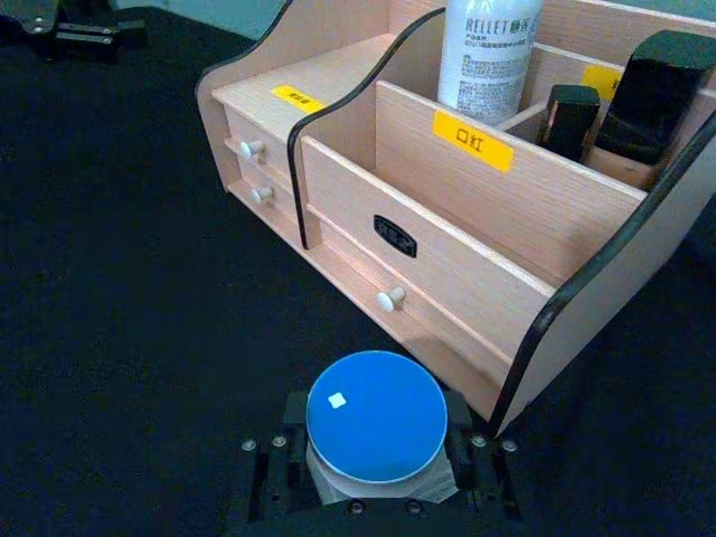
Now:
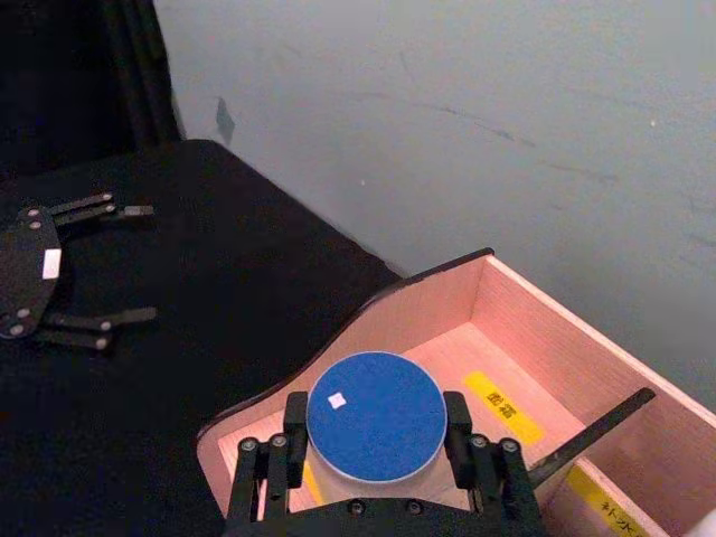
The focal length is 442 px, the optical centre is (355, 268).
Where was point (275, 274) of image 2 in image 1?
hidden
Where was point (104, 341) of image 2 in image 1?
[109, 41]
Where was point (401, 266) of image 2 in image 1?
hidden
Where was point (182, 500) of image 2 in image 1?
[189, 190]
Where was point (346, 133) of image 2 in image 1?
out of view
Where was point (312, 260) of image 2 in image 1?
hidden
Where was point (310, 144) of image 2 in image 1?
out of view
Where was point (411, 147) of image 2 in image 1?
out of view
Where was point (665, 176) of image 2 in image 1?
out of view
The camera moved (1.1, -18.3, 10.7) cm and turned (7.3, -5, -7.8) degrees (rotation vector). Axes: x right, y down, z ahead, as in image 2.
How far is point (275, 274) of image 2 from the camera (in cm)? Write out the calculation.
In image 1: hidden, so can't triangulate
Depth by eye ≈ 46.5 cm
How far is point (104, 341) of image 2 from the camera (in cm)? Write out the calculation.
In image 1: (109, 41)
Lens distortion: small
With the camera's turn undone = (109, 41) rotated by (-7.3, 5, 7.8) degrees = (195, 90)
Shift in y = 90 − 341 = -251 px
Pixels from centre = 90 − 268 = -178 px
Depth = (focal length × move down − pixels from centre × move ahead) / shift = (442 × (-18.3) − (-178) × 10.7) / (-251) = (-8088.6 − (-1904.6)) / (-251) = -6184 / (-251) = 24.6 cm
